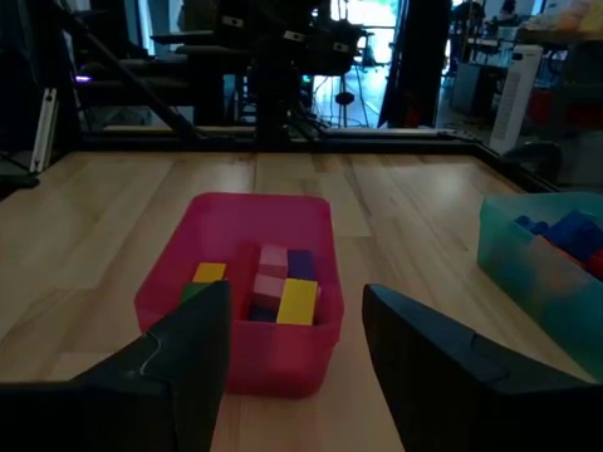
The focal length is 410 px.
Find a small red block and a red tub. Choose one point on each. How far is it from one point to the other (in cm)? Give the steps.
Small red block: pixel (268, 284), depth ≈ 31.9 cm
Red tub: pixel (231, 224), depth ≈ 39.7 cm
Gap across the image ≈ 5.9 cm
Depth gap = 39.7 - 31.9 = 7.8 cm
Straight-line distance = √(gap across the image² + depth gap²) = √(5.9² + 7.8²) = 9.8 cm
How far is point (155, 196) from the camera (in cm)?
55.6
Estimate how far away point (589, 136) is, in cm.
306.9
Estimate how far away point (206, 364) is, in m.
0.08
